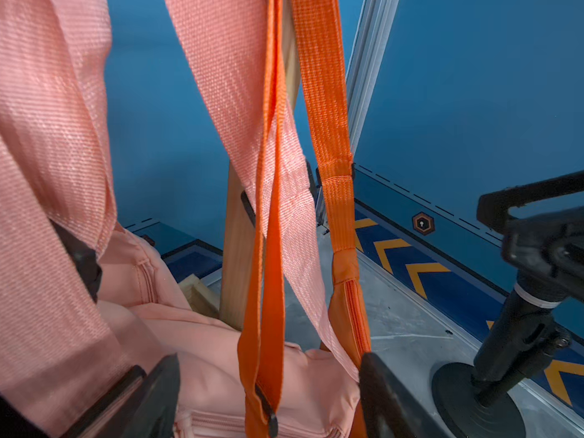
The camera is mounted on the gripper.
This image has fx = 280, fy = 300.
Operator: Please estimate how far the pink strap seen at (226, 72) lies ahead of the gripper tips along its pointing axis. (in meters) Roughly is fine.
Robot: Around 0.05m.
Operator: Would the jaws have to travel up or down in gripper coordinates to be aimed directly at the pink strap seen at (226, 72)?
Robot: Up.
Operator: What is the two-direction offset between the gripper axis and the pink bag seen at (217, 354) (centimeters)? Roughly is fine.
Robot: Left by 6cm, then down by 17cm.
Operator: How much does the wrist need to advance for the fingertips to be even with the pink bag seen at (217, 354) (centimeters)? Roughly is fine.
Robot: Around 13cm.
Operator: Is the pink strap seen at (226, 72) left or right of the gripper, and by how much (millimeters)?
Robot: Left by 17mm.
